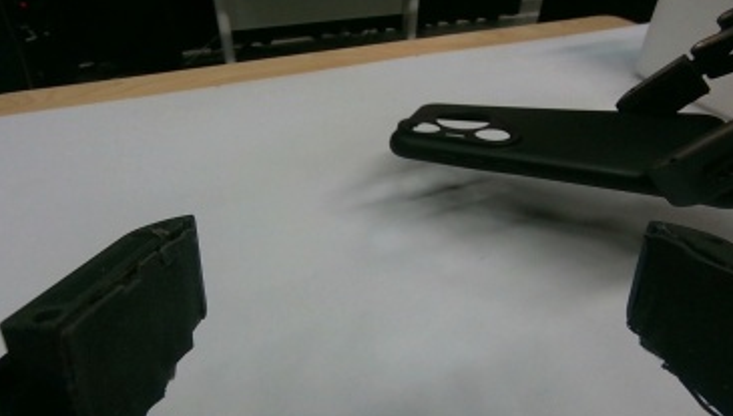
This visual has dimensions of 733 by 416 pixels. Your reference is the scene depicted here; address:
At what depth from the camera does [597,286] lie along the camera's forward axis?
218mm

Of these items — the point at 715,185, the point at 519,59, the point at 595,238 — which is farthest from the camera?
the point at 519,59

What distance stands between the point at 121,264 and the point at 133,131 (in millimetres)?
295

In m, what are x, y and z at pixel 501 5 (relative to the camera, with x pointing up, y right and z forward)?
(1.134, 0.755, 2.445)

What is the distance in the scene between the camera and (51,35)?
1.561 meters

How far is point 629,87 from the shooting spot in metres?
0.410

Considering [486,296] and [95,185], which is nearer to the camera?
[486,296]

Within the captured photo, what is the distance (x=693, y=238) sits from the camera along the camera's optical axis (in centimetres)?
7.7

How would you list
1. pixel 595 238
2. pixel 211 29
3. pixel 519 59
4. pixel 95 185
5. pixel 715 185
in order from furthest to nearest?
pixel 211 29 → pixel 519 59 → pixel 95 185 → pixel 595 238 → pixel 715 185

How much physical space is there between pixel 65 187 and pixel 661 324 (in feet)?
1.014

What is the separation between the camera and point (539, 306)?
0.681 feet

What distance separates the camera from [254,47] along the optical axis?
2074 mm

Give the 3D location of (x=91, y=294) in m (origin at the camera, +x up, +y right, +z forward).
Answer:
(-0.012, -0.038, 0.061)

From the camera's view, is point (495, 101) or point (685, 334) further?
point (495, 101)

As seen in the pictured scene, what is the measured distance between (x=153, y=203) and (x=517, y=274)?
0.211m

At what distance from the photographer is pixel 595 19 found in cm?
63.4

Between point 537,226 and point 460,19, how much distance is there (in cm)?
245.2

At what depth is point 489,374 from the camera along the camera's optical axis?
17.9cm

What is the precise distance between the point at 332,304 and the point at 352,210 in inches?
2.78

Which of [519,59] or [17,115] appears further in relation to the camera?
[519,59]

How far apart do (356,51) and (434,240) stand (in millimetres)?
341

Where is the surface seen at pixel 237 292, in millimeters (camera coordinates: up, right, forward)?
(-41, -62, 211)

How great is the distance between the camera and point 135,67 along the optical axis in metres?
1.661
